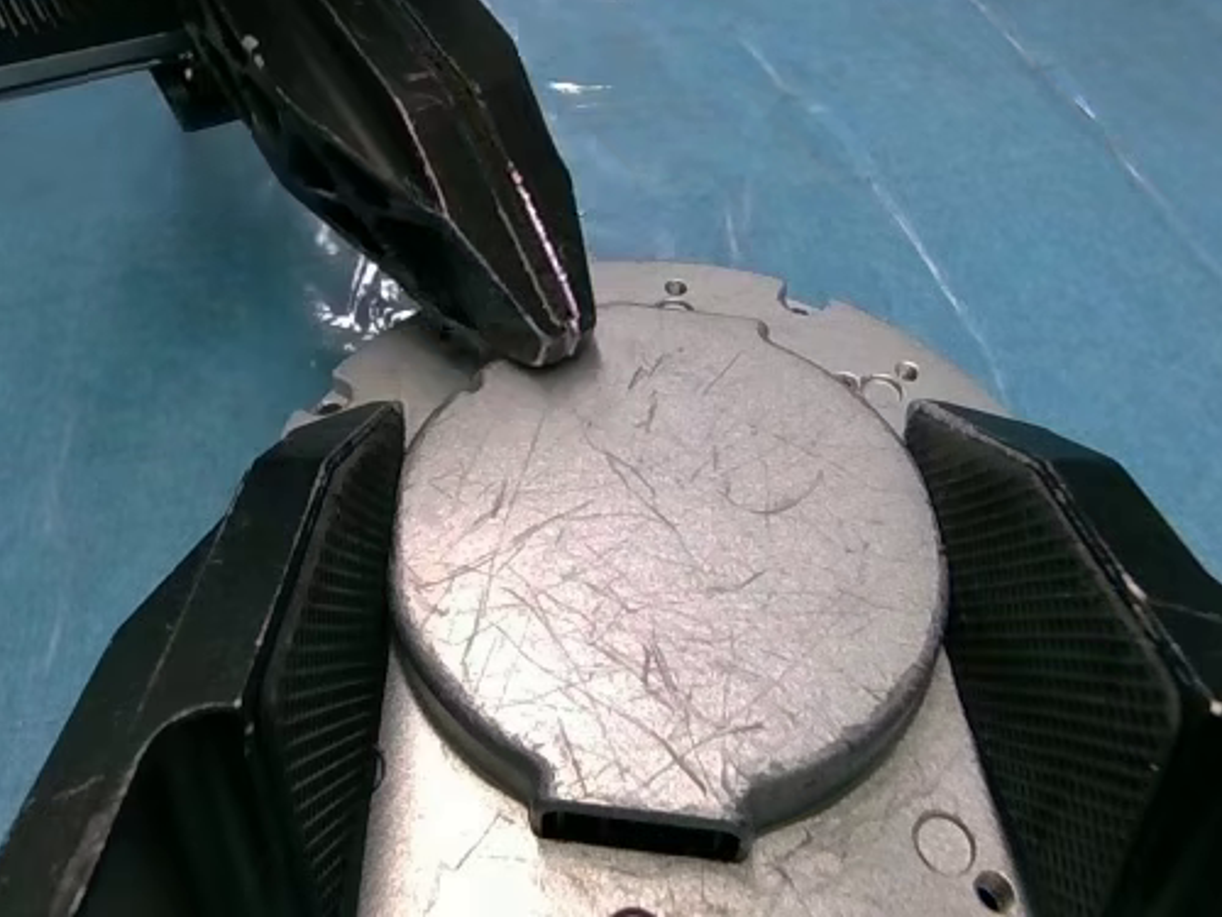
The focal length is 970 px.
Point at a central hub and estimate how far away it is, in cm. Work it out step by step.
Location: (673, 592)
Endpoints: (474, 389), (859, 774)
Apparent size = √((859 - 474)² + (774 - 389)²) = 544 px
Real size ≈ 5.0 cm
Distance from the camera = focal length × real size / apparent size = 970 × 5.0 / 544 = 8.9 cm
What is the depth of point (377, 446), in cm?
9.0
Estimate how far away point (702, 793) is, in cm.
7.1
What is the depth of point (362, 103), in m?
0.106
